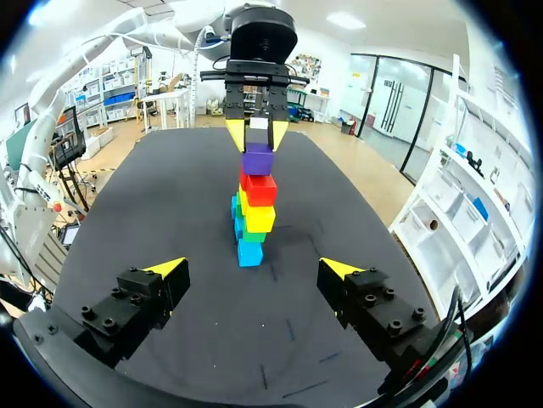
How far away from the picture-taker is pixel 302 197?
392 millimetres

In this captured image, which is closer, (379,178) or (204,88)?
(379,178)

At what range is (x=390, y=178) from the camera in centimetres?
239.3

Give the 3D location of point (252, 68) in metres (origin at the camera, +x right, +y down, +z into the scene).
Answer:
(-0.009, -0.153, 0.172)

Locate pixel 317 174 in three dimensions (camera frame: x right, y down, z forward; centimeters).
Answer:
(16.3, -6.6, 48.7)

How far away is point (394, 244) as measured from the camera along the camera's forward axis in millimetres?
307

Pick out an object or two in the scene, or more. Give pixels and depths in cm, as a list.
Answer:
- tower [253, 213]: 20.8 cm

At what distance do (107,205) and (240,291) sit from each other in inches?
13.11

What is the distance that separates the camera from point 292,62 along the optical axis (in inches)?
134.24

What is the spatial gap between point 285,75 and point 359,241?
31.4 cm

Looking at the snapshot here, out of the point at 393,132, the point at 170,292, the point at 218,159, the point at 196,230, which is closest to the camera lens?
the point at 170,292

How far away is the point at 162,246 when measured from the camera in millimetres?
247

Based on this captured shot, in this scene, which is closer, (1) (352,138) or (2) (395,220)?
(2) (395,220)

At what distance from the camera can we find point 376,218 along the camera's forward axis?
1.204 ft

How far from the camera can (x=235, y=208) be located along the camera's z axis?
303 millimetres

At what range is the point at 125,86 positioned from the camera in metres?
2.60

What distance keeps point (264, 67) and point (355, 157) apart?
10.181 feet

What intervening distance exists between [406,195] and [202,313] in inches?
117.94
